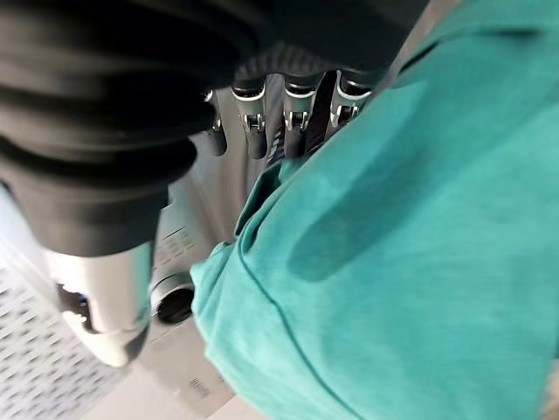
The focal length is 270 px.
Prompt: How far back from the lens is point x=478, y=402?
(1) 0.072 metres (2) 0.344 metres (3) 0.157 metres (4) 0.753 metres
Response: (1)

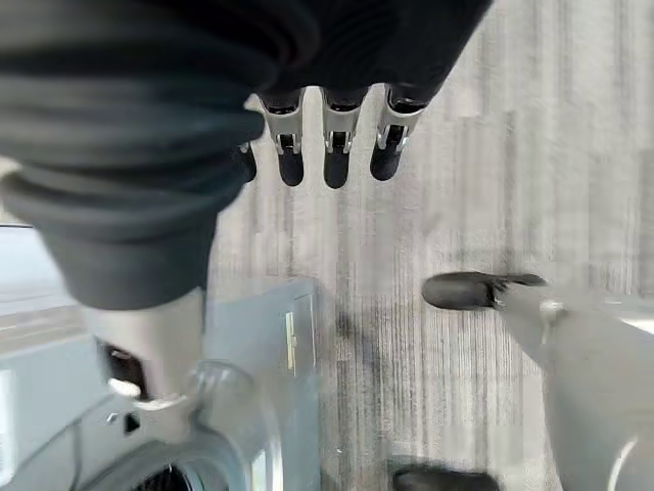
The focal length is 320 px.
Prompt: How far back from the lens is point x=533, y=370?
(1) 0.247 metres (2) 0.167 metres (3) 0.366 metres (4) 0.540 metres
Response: (4)

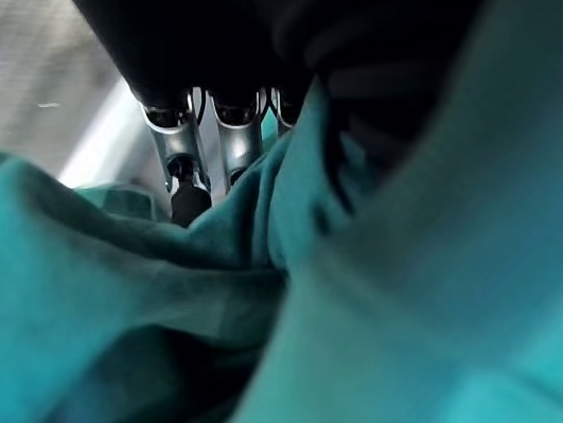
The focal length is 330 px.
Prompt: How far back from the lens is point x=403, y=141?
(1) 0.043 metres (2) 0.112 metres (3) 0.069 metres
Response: (3)

